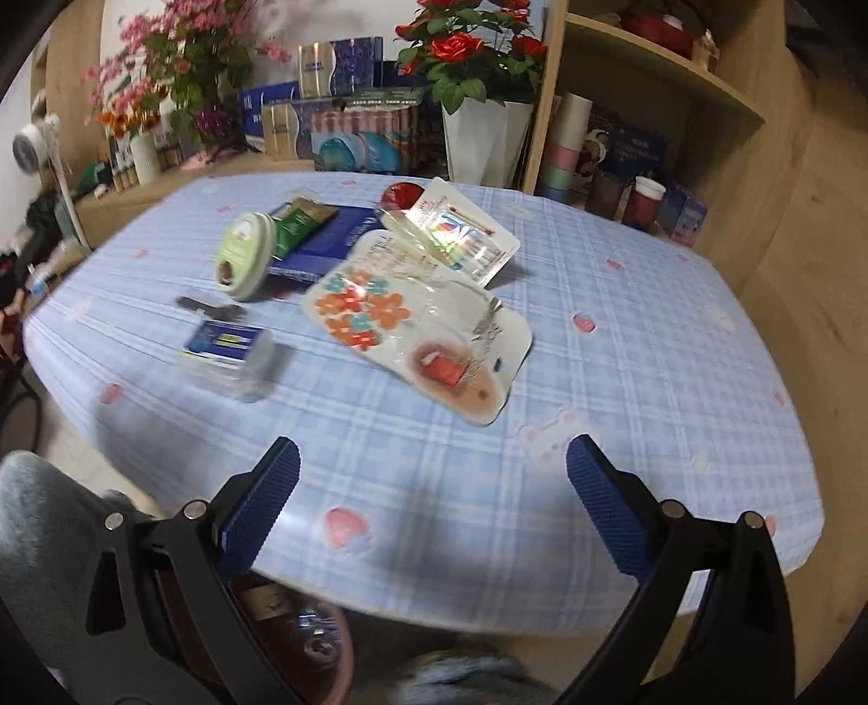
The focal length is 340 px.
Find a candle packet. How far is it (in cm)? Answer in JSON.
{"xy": [402, 309], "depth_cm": 24.8}
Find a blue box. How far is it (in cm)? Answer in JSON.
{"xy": [314, 258], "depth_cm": 27.5}
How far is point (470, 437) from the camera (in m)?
0.21
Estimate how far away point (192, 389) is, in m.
0.22
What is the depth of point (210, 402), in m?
0.21
